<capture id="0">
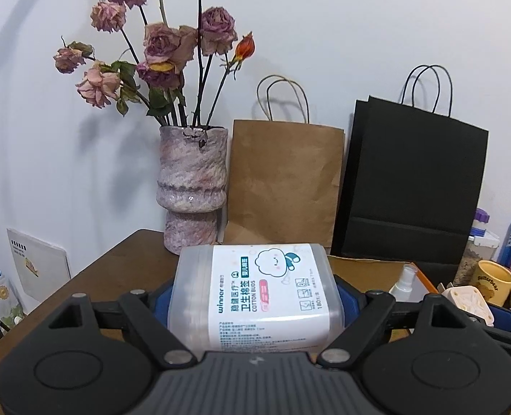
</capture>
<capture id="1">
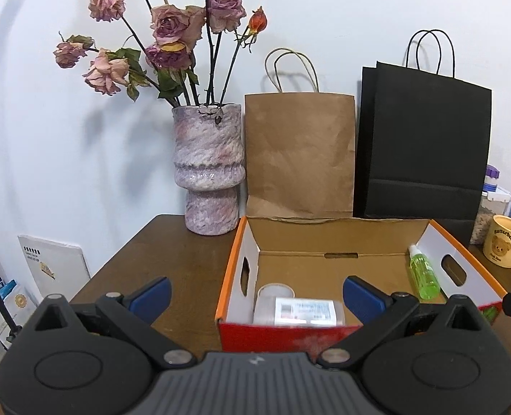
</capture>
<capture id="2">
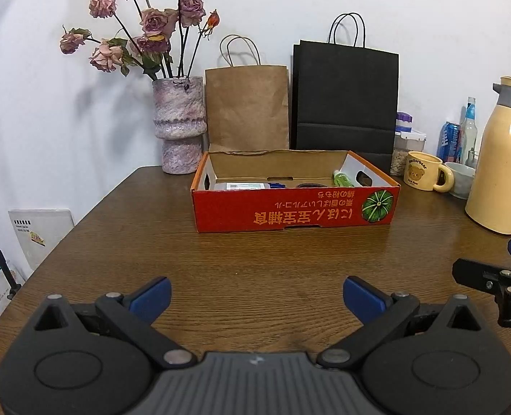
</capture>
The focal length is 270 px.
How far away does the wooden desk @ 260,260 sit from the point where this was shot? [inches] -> I'd say 13.5 in.
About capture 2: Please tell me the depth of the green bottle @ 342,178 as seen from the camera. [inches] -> 21.1 in or so.
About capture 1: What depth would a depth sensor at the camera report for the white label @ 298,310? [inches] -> Around 9.0 in.
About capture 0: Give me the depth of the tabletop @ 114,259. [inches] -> It's about 17.7 in away.
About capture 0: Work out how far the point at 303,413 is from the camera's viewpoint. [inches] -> The point at 303,413 sits about 1.6 in away.
